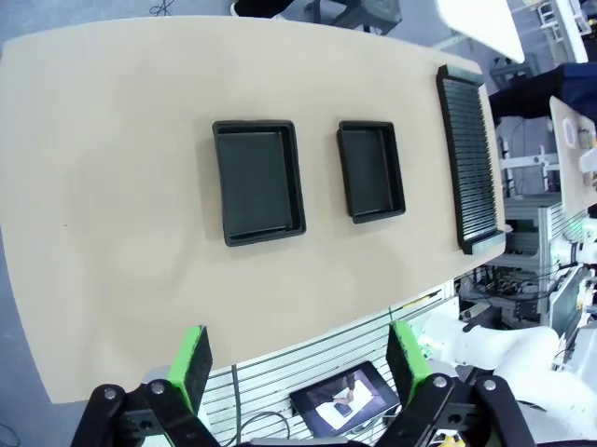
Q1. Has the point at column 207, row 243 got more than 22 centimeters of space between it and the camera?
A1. yes

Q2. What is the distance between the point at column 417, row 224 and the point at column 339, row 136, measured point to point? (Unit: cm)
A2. approx. 27.9 centimeters

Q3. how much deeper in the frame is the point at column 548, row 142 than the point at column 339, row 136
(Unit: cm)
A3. approx. 238.6 centimeters

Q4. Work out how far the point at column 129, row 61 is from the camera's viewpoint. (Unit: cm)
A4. approx. 43.1 centimeters

